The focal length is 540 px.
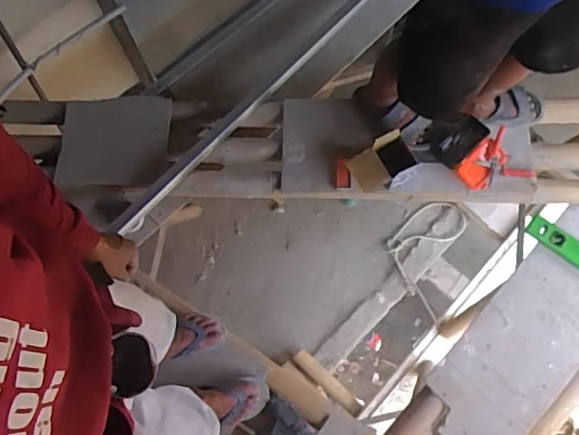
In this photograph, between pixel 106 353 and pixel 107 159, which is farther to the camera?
pixel 107 159

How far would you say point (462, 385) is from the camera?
153.1 centimetres

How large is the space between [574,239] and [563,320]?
24.4cm

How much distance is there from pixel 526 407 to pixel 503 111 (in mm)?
857

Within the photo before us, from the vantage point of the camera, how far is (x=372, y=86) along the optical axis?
1.606 metres

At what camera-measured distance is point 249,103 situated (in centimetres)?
173.5

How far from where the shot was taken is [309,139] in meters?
1.693

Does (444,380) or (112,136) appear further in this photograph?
(112,136)

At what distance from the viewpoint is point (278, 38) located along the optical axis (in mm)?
2016

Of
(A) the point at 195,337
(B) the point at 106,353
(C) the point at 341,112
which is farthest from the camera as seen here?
(C) the point at 341,112

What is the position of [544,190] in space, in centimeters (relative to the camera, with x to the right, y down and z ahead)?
(77.6, -8.1, 163.6)

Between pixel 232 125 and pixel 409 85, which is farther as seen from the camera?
pixel 232 125

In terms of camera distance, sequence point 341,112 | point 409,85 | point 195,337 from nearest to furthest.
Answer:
point 409,85 < point 195,337 < point 341,112

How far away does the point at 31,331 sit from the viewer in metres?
0.369

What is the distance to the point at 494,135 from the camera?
1.602 meters

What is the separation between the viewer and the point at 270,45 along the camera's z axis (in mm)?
2008

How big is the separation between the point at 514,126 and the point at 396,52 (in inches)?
26.79

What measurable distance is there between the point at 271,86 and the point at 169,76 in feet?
1.551

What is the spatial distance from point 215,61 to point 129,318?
158.7 cm

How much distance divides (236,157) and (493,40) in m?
0.989

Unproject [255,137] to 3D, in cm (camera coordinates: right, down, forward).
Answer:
(-11.2, -26.2, 176.1)

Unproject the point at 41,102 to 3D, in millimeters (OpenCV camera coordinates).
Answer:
(-836, -387, 1817)

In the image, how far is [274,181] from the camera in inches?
64.43
